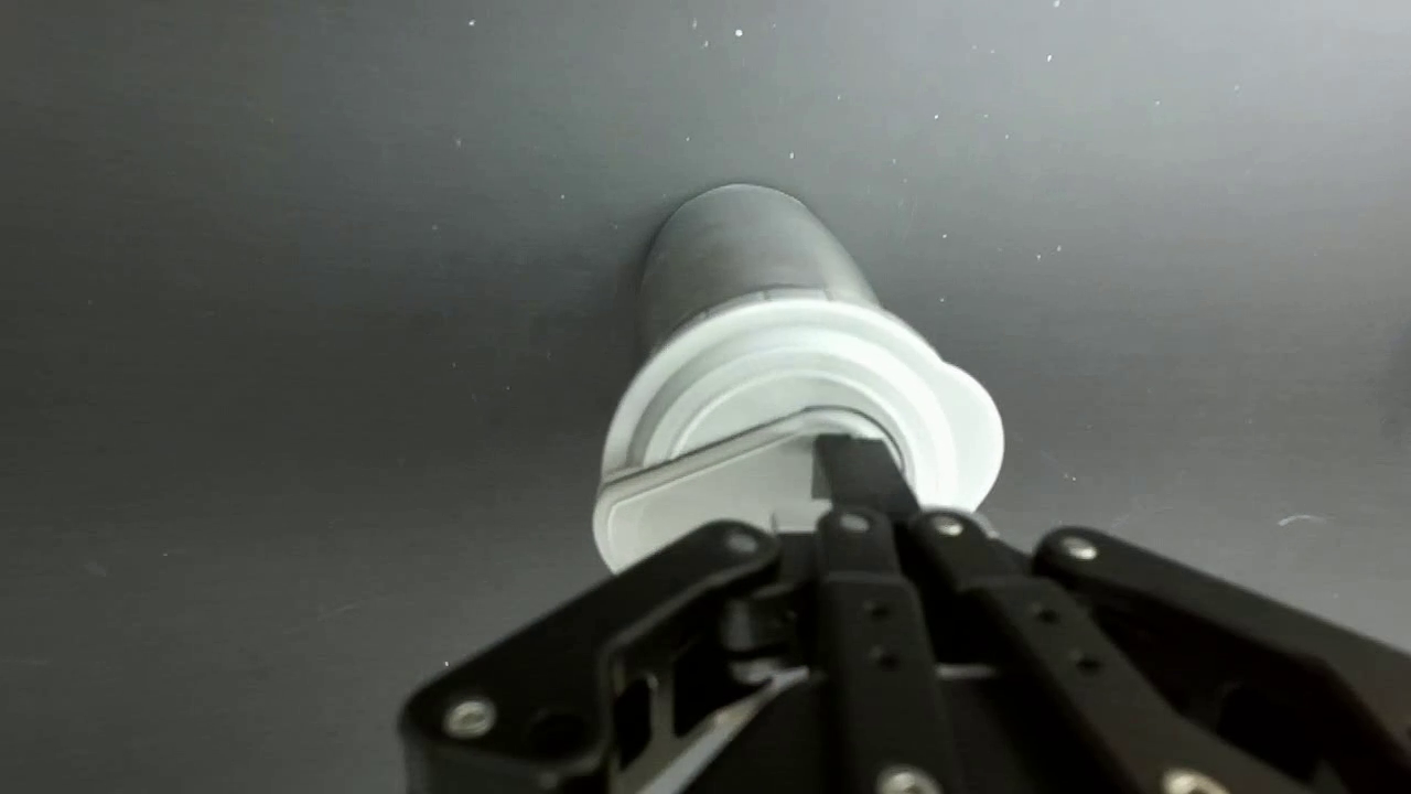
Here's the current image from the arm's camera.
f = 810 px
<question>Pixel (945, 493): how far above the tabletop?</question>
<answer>23.7 centimeters</answer>
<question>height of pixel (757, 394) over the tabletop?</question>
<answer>23.8 centimeters</answer>
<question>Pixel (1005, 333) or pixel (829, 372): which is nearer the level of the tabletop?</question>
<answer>pixel (1005, 333)</answer>
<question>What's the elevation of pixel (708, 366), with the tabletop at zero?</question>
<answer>23.6 centimeters</answer>
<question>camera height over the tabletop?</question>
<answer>40.3 centimeters</answer>
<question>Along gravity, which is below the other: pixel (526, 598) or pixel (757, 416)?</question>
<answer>pixel (526, 598)</answer>
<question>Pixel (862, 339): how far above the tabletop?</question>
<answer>23.4 centimeters</answer>
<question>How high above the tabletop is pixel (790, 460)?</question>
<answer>24.2 centimeters</answer>
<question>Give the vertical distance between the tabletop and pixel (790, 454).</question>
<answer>24.2 centimeters</answer>
